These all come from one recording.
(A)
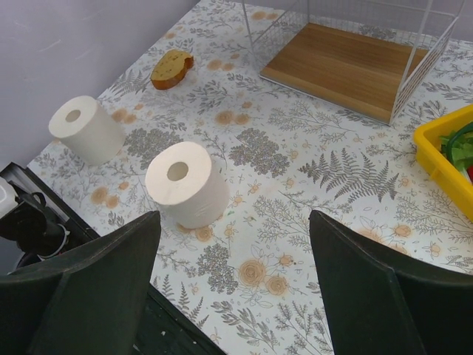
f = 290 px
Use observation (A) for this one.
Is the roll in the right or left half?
left

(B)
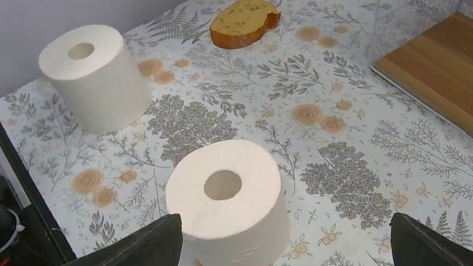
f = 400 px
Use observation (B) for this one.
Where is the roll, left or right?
left

